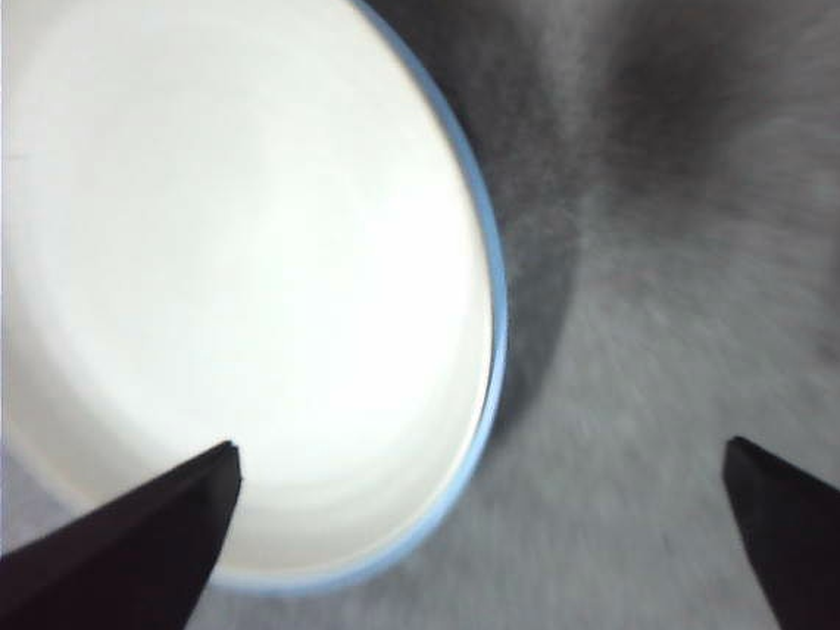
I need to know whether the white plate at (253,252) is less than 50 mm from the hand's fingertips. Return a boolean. False
